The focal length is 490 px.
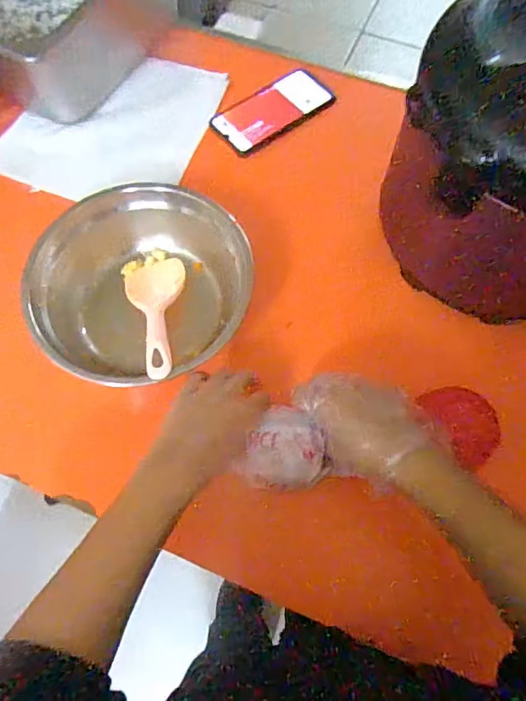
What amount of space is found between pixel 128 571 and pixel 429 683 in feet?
0.744

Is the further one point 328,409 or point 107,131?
point 107,131

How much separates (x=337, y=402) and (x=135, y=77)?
52.5cm

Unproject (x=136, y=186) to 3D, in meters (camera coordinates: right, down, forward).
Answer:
(-0.124, -0.160, 0.483)

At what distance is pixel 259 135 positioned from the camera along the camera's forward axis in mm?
664

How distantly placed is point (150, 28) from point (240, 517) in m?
0.657

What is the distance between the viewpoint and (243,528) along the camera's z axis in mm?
456

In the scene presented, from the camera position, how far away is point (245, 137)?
66.2cm

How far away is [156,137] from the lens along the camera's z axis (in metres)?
0.699

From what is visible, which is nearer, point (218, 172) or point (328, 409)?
point (328, 409)

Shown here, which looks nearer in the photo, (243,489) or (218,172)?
(243,489)

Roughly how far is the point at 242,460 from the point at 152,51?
23.32 inches

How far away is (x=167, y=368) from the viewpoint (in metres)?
0.464

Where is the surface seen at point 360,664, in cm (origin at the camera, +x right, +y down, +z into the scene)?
(7.2, 23.3, 36.4)

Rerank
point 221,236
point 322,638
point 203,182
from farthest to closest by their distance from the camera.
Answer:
point 203,182 → point 221,236 → point 322,638

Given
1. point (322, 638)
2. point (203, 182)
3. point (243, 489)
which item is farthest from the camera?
point (203, 182)

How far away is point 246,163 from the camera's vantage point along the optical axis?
0.661m

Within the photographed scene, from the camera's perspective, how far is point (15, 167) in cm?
62.6

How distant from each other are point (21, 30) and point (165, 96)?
27.1 centimetres

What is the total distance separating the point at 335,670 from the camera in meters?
0.365

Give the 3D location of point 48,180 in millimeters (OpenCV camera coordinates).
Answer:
(-285, -225, 652)

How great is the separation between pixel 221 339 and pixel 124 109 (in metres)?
0.393

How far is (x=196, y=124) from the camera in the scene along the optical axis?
27.86 inches
